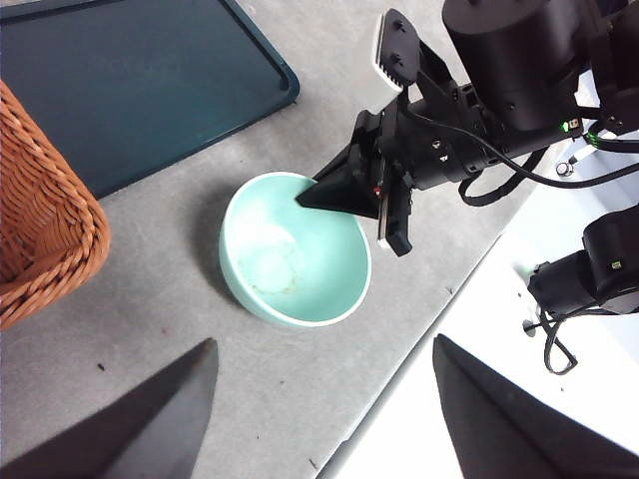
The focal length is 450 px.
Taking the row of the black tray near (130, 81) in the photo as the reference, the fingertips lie below it.
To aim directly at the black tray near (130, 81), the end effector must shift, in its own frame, up.
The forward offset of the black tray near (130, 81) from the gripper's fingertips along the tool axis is 29.1 cm.
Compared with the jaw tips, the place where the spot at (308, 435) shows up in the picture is lower.
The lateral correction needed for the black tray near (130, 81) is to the left.
